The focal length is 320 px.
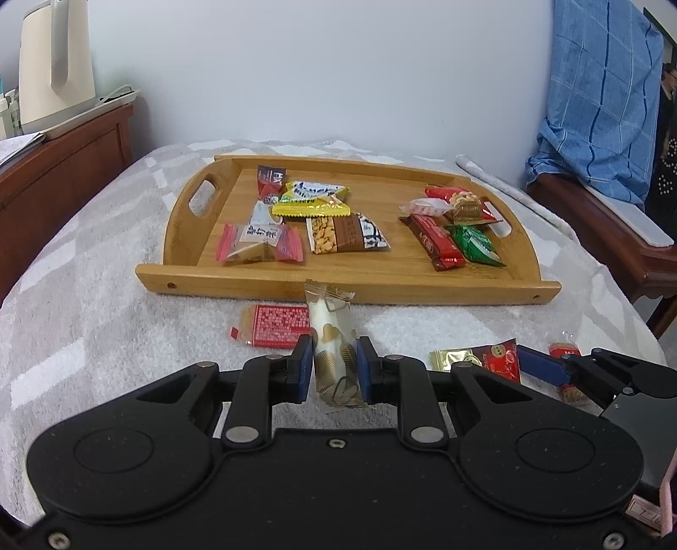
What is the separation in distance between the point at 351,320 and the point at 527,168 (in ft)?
2.369

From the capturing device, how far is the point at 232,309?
9.08 inches

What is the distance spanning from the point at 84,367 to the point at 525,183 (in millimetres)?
940

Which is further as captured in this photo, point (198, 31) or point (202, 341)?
point (198, 31)

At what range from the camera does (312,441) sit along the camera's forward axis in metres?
0.059

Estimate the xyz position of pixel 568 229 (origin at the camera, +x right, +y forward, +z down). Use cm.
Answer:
(38.9, 42.0, -6.2)

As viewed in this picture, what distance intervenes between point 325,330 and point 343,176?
30.8cm

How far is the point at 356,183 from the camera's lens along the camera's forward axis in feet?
1.325

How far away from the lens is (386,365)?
4.17 inches

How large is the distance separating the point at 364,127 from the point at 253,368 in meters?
0.652

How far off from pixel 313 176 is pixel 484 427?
1.281 feet

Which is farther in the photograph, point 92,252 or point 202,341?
point 92,252

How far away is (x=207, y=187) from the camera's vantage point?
0.347m

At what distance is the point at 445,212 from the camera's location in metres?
0.319

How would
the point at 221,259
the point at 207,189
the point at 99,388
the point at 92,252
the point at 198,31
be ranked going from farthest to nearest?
the point at 198,31, the point at 207,189, the point at 92,252, the point at 221,259, the point at 99,388

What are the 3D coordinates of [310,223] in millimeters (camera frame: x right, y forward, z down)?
(-24, 302, -42)

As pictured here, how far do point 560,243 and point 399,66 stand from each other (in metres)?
0.465

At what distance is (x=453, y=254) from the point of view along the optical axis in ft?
0.917

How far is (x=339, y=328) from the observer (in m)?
0.155

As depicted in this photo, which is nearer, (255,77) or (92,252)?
(92,252)

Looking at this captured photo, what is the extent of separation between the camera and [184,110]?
58.6cm

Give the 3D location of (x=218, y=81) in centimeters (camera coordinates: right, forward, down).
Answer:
(-25.1, 55.5, -39.4)

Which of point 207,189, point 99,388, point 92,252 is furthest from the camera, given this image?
point 207,189
